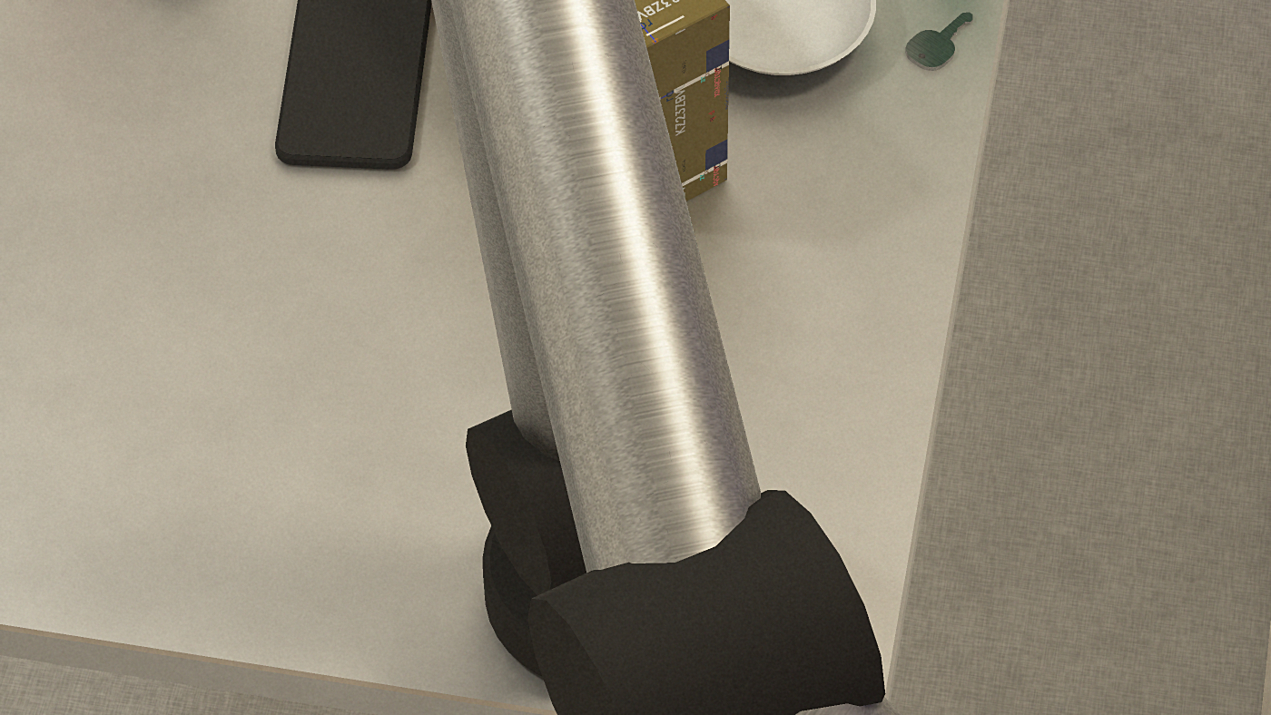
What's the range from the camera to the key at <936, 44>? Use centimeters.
Approximately 211 centimeters

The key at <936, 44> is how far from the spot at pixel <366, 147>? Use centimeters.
Approximately 33 centimeters

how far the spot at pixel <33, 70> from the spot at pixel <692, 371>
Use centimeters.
Approximately 86 centimeters

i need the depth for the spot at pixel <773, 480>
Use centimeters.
Approximately 194 centimeters

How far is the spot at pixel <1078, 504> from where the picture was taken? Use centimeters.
Approximately 299 centimeters

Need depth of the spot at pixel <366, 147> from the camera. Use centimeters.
Approximately 206 centimeters

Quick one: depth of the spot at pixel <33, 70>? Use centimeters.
Approximately 211 centimeters

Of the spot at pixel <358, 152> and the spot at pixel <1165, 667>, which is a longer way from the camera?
The spot at pixel <1165, 667>

